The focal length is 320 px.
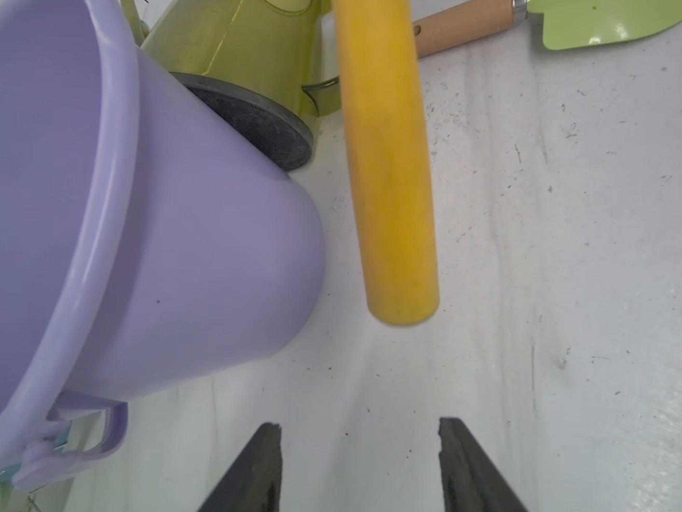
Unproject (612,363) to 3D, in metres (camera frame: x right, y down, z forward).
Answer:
(0.148, 0.055, 0.176)

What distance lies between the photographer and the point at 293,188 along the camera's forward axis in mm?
239

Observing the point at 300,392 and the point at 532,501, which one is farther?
the point at 300,392

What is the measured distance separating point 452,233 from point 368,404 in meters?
0.126

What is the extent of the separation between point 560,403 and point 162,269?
0.706ft

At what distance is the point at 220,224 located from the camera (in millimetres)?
158

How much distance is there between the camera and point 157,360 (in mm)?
147

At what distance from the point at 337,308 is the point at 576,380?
0.501 feet

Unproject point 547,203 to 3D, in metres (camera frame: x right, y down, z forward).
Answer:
(0.128, -0.031, 0.199)

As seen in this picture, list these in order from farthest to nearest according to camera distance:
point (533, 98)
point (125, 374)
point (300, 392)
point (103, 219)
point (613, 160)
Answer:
point (300, 392) → point (533, 98) → point (613, 160) → point (125, 374) → point (103, 219)

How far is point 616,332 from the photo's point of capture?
17.7 centimetres

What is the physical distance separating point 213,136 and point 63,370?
0.110 meters

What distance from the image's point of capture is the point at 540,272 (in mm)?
196

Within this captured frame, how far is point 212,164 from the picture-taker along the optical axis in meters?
0.156

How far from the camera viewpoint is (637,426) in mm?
168

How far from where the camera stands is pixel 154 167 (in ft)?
0.414

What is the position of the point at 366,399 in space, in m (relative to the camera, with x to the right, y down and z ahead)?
(0.018, 0.095, 0.231)

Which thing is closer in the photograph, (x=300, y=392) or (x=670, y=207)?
(x=670, y=207)

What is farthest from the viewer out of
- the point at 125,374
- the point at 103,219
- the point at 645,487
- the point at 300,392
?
the point at 300,392

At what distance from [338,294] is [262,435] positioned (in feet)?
0.550

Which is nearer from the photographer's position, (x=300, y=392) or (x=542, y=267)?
(x=542, y=267)

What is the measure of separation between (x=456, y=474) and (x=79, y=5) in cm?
21.0

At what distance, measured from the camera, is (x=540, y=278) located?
0.642ft
